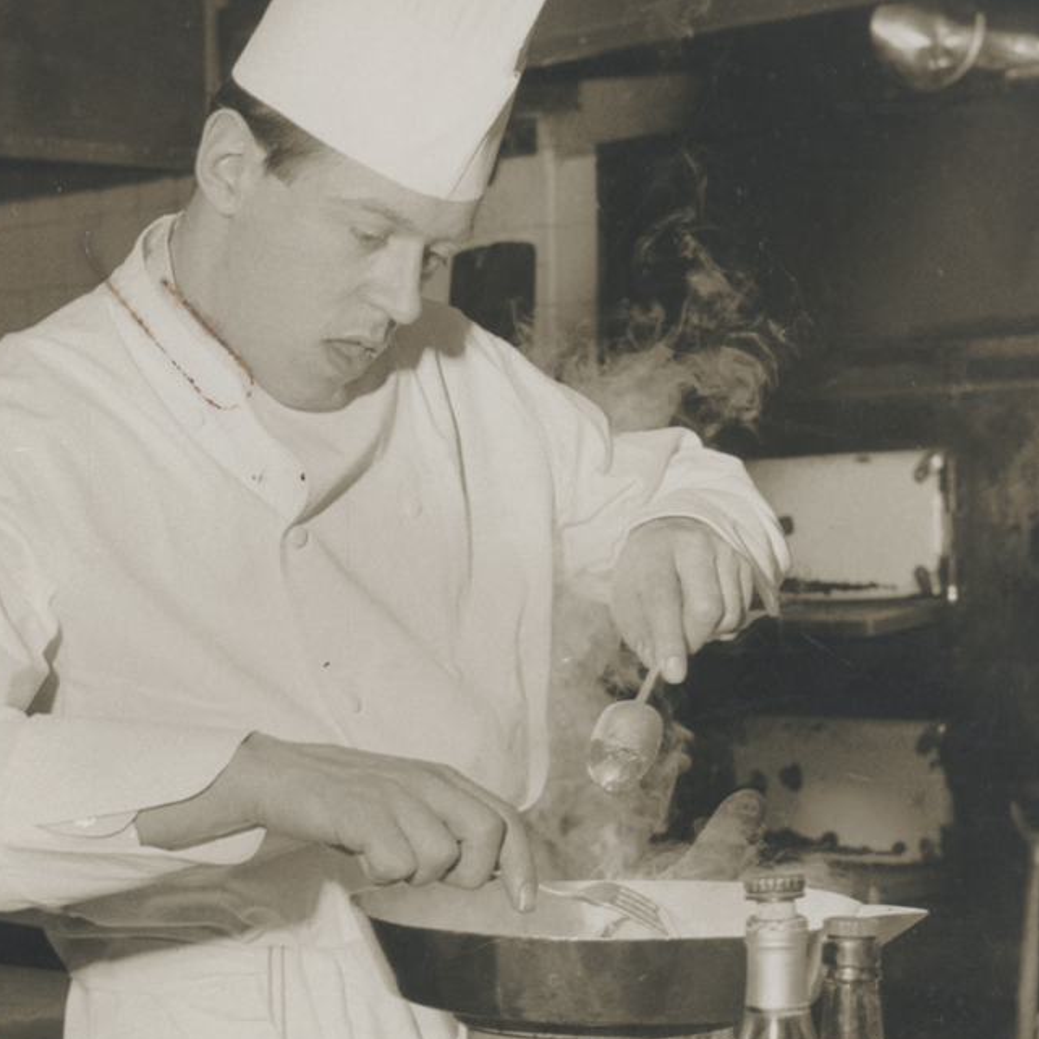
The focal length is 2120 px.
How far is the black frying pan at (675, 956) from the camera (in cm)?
127.7
